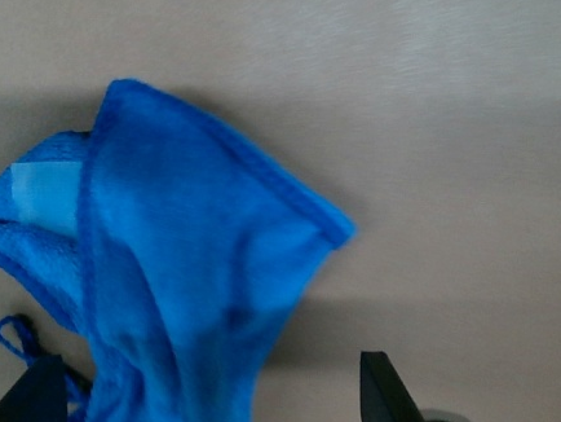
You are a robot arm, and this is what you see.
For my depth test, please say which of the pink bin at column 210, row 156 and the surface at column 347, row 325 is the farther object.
This photo doesn't show any pink bin.

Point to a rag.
column 179, row 256

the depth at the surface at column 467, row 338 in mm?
About 201 mm.

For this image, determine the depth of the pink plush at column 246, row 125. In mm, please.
I'd need a view that shows the pink plush, and this one doesn't.

